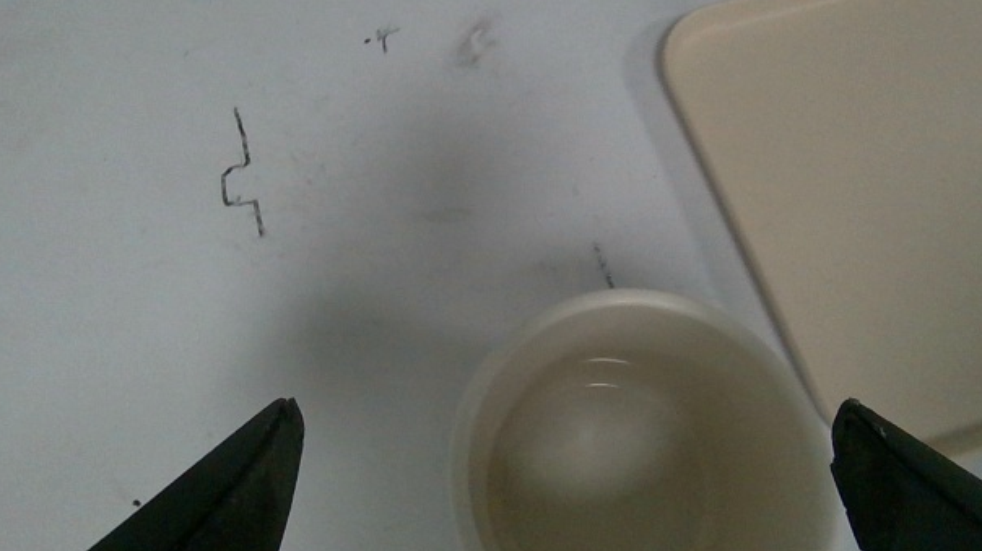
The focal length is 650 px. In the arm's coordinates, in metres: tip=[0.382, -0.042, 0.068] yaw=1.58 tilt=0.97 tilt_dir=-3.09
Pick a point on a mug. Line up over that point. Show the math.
Mug: pixel (649, 478)
Going straight down, the gripper lands at: (534, 504)
Error right in the picture ≈ 0.042 m
Error up in the picture ≈ 0.009 m
Picture right, in the arm's axes = (cos(yaw), sin(yaw)) = (cos(1.58), sin(1.58)) = (-0.009, 1.000)
Picture up, in the arm's axes = (-sin(yaw), cos(yaw)) = (-1.000, -0.009)
Move = error right * picture right + error up * picture up = 0.042 * (-0.009, 1.000) + 0.009 * (-1.000, -0.009) = (-0.009, 0.042) m
New position = tip + move = (0.382, -0.042) + (-0.009, 0.042) = (0.373, 0.000) m
Length of the move = sqrt((-0.009)^2 + 0.042^2) = 0.043 m
Lined up already (within 0.02 m)? 0.043 >= 0.02, so no
